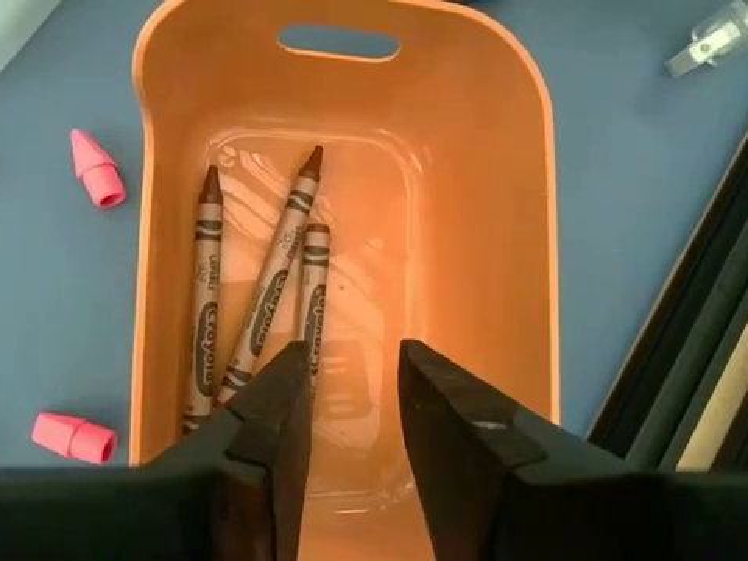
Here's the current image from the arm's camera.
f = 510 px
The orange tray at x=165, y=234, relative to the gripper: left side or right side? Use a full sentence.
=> To reach the orange tray at x=165, y=234, the hand has to go left.
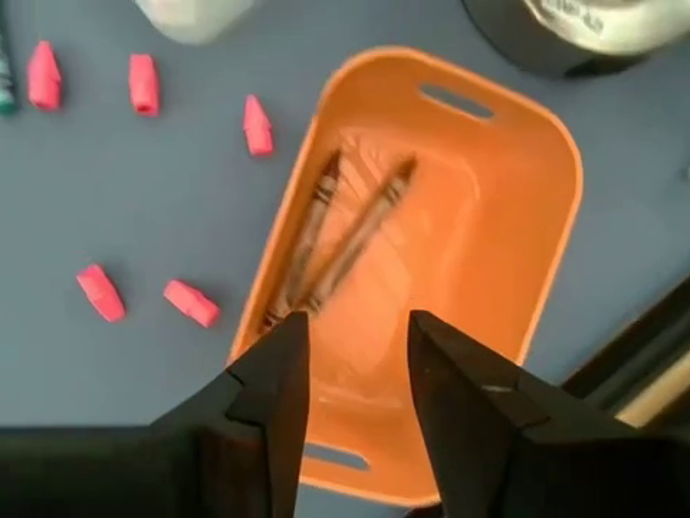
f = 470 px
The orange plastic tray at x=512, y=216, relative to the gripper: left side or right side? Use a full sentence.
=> To reach the orange plastic tray at x=512, y=216, the hand has to go right.
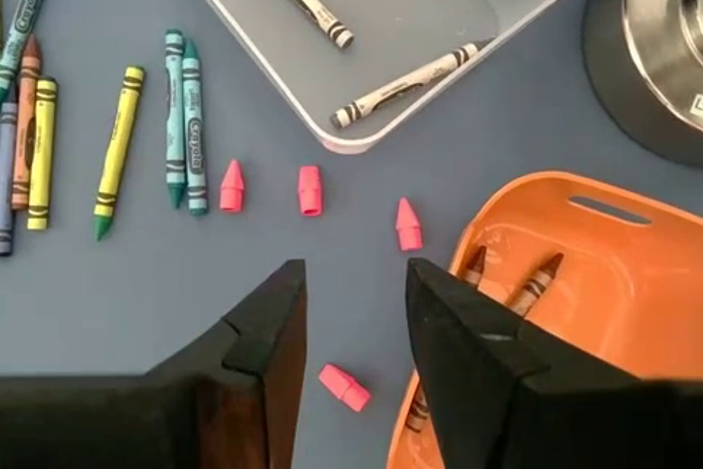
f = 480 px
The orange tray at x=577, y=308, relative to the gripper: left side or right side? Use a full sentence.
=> To reach the orange tray at x=577, y=308, the hand has to go right.
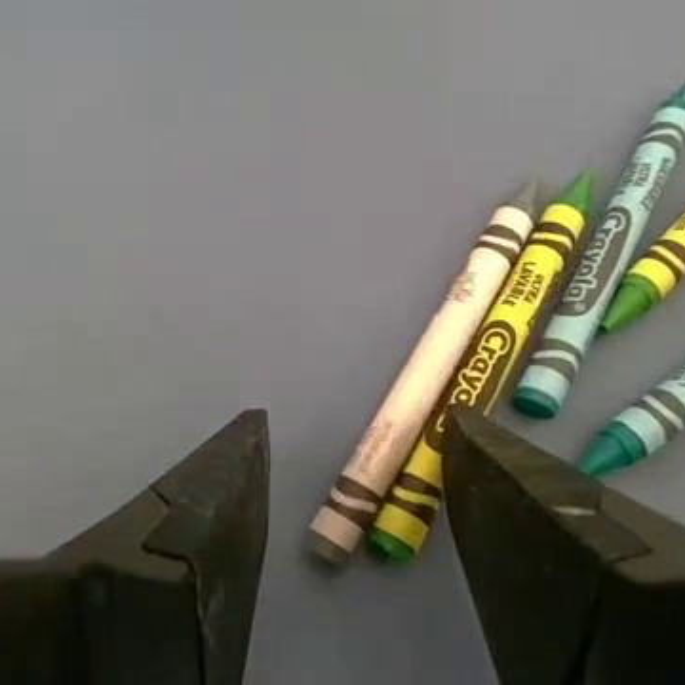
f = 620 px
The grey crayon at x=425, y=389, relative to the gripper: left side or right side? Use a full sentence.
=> To reach the grey crayon at x=425, y=389, the hand has to go right.
